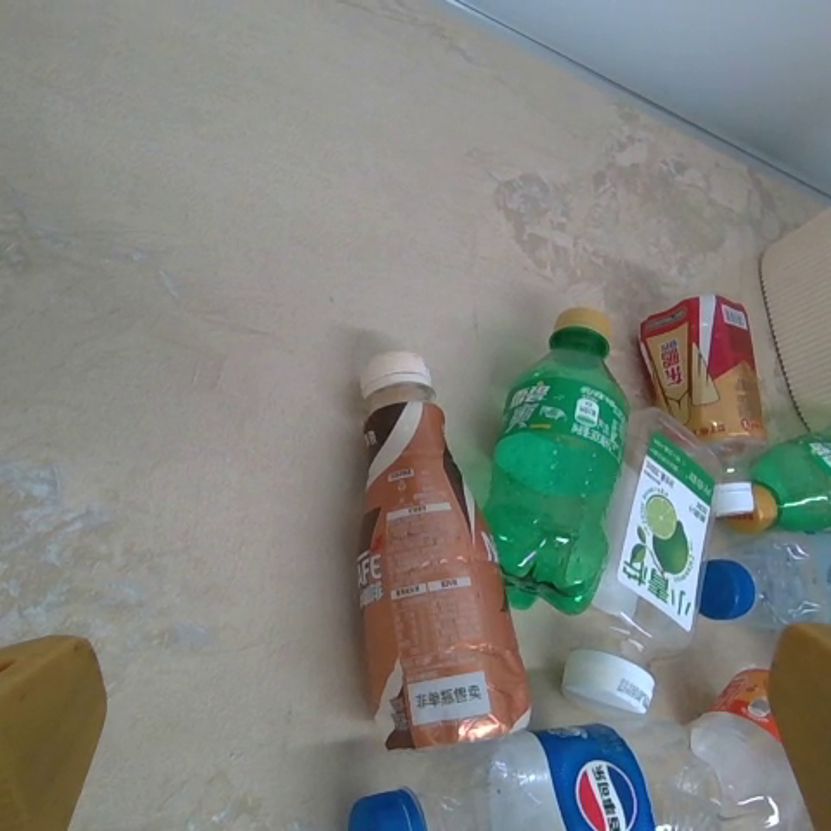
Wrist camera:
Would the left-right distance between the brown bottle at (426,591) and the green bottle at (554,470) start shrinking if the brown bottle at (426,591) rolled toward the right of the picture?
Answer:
yes
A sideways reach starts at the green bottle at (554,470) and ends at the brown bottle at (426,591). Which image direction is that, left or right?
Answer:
left
